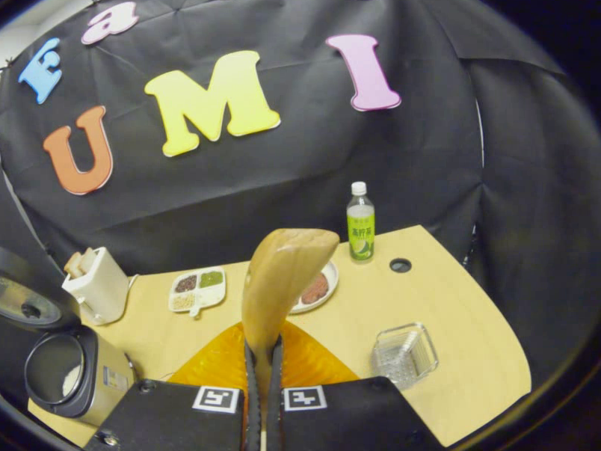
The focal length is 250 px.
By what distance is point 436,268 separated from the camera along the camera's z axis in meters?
0.50

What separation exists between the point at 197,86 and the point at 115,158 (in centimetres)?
36.0

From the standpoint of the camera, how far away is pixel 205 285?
1.869ft

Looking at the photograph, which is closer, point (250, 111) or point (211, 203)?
point (250, 111)

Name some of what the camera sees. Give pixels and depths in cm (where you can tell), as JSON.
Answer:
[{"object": "wooden spoon", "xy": [287, 274], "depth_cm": 9.0}, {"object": "wooden table", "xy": [451, 327]}, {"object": "compartment dish", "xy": [197, 289], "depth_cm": 55.6}, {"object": "green bottle", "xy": [360, 222], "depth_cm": 51.2}, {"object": "cooker", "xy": [76, 372]}, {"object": "white toaster", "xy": [99, 286], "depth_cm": 42.0}]

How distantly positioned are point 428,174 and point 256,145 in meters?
0.59

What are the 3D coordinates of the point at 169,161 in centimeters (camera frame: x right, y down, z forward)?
(-38.0, -22.1, 60.9)

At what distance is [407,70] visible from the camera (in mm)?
568

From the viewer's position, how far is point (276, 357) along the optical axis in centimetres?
9.7

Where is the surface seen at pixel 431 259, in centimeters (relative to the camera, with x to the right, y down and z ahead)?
(33.4, 9.2, 53.3)

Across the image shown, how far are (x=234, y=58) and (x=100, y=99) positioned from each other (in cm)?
44.9

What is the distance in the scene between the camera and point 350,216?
0.52 meters

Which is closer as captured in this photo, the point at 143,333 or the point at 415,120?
the point at 143,333

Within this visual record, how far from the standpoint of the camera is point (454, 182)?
2.518 ft

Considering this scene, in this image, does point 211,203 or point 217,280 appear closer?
point 217,280

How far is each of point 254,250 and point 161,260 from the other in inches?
13.57

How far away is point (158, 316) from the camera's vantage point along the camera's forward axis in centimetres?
48.7

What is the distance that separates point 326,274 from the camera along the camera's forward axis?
1.790 ft
